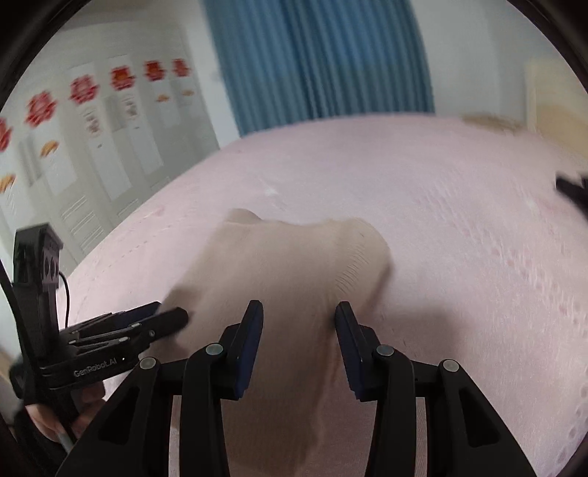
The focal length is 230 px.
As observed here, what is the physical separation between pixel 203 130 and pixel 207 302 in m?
2.439

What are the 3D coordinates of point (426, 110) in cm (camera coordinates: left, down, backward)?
(-109.5, -119.4, -144.1)

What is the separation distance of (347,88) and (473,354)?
2.042m

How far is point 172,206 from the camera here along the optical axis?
0.595 meters

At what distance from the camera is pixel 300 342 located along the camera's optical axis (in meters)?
0.148

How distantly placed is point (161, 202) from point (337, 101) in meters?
1.661

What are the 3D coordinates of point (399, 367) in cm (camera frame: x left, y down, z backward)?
(-3.5, 4.0, -6.5)

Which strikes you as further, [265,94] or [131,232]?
[265,94]

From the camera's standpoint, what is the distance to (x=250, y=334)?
0.094m

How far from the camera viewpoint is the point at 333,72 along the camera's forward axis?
144.2 cm

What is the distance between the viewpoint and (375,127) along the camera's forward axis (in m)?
0.811

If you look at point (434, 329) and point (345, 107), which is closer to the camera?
point (434, 329)

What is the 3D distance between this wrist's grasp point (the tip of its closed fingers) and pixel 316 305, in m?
0.036

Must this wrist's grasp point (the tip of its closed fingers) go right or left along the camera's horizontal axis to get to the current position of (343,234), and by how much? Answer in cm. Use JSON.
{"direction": "right", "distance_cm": 4.2}

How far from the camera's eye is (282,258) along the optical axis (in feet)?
0.687

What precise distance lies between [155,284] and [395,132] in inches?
34.19

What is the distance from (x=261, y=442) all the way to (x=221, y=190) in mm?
569

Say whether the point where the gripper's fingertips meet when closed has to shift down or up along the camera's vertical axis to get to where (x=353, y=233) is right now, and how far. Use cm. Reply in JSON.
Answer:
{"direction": "up", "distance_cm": 5.2}

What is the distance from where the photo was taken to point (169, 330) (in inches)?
5.96

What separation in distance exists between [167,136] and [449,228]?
2.142 meters

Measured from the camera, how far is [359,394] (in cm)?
6.5

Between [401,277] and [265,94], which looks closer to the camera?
[401,277]

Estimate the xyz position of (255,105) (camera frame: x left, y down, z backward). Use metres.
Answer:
(0.405, -1.385, -1.830)

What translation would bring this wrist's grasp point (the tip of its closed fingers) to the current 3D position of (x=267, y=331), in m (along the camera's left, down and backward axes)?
(0.023, 0.022, -0.027)

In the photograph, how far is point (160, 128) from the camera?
1495 millimetres

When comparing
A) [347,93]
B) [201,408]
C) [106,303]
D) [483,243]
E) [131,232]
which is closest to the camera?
[201,408]

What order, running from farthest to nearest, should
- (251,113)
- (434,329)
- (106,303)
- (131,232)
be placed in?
(251,113), (131,232), (106,303), (434,329)
